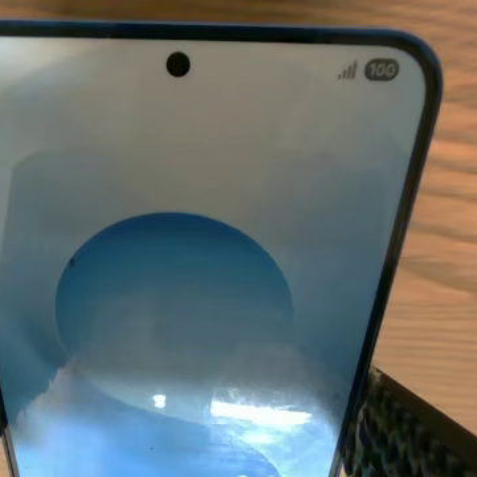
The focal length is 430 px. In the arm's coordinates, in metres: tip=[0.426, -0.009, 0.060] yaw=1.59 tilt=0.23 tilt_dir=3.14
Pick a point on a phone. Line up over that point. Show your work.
Phone: pixel (183, 159)
Going straight down, the gripper lands at: (175, 391)
Gap right in the picture ≈ 0.001 m
Gap up in the picture ≈ 0.051 m
Picture right, in the arm's axes = (cos(yaw), sin(yaw)) = (cos(1.59), sin(1.59)) = (-0.019, 1.000)
Picture up, in the arm's axes = (-sin(yaw), cos(yaw)) = (-1.000, -0.019)
Move = gap right * picture right + gap up * picture up = 0.001 * (-0.019, 1.000) + 0.051 * (-1.000, -0.019) = (-0.051, 0.000) m
Target = tip + move = (0.426, -0.009) + (-0.051, 0.000) = (0.375, -0.009) m
Length of the move = sqrt((-0.051)^2 + 0.000^2) = 0.051 m
Already lined up (within 0.02 m)? 0.051 >= 0.02, so no
